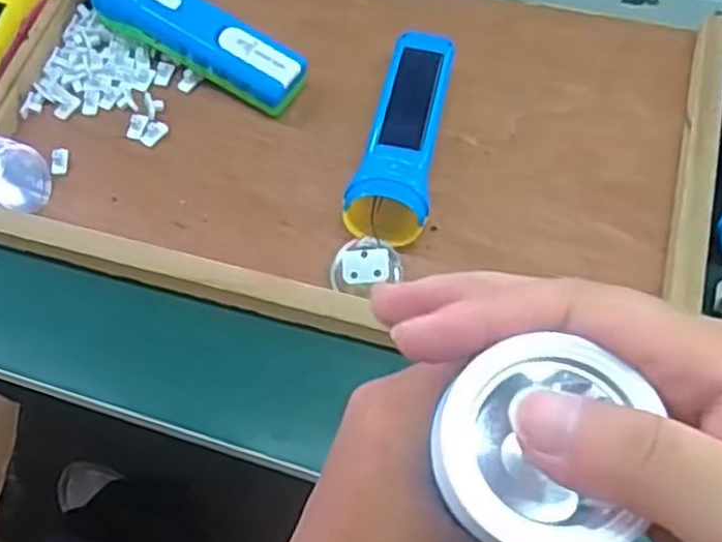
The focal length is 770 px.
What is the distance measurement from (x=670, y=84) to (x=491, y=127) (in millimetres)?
126

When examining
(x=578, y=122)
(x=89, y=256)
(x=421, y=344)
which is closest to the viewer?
(x=421, y=344)

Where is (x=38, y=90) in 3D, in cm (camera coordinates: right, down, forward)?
(-23.1, -12.8, 54.0)

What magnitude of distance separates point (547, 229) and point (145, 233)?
25.7 cm

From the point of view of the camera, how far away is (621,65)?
1.854 ft

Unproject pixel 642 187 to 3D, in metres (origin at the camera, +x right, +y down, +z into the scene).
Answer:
(0.180, -0.053, 0.526)

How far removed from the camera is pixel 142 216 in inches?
19.57

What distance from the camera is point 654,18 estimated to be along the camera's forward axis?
607 mm

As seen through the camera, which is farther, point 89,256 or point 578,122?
point 578,122

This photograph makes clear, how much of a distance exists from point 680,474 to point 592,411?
0.071 ft

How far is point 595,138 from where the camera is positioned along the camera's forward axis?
1.782 ft

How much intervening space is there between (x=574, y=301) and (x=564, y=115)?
0.383 m

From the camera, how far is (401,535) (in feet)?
0.696

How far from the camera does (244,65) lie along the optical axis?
52.2 cm

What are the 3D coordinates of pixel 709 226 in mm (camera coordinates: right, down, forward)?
(206, -26, 488)

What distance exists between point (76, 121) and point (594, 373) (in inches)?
17.68

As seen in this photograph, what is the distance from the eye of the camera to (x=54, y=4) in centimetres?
56.9

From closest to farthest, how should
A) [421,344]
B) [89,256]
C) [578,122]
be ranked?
1. [421,344]
2. [89,256]
3. [578,122]

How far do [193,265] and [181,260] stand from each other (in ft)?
0.034

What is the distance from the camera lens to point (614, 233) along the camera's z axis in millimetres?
506

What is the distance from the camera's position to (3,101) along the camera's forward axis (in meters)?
0.529
